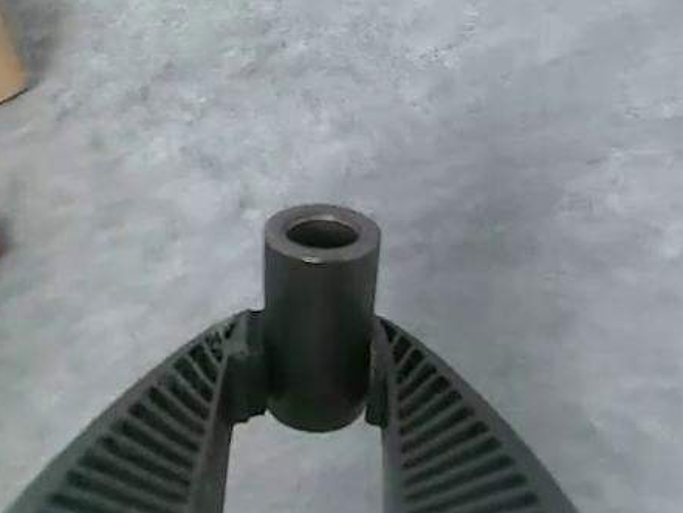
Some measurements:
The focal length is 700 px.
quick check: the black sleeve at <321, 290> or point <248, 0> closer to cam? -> The black sleeve at <321, 290>.
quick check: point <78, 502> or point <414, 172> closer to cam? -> Point <78, 502>.
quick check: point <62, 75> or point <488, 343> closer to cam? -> Point <488, 343>.
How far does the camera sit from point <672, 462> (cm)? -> 24.6cm.
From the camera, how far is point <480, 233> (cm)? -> 28.1cm.
